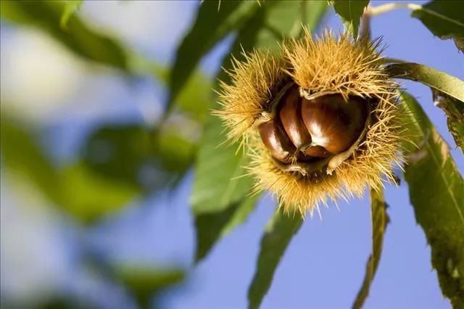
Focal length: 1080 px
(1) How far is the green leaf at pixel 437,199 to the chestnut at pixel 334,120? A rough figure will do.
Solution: ~7cm
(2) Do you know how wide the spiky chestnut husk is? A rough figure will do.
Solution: About 8cm, judging by the image.
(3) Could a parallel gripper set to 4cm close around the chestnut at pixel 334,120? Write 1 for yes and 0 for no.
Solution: 1
